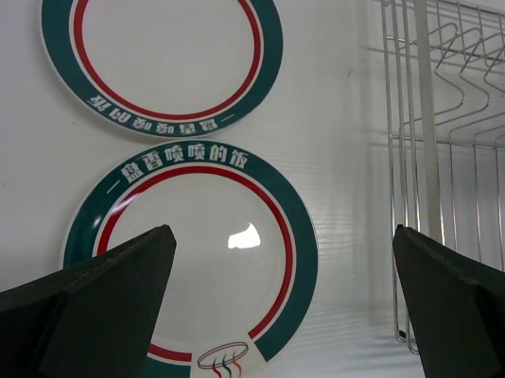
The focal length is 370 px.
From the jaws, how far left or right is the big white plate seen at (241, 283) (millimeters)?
left by 41 millimeters
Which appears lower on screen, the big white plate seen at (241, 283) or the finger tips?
the big white plate seen at (241, 283)
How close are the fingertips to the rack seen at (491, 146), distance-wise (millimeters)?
366 millimeters
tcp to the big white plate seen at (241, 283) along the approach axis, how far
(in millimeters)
60 millimeters
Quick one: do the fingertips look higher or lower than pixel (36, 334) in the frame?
higher
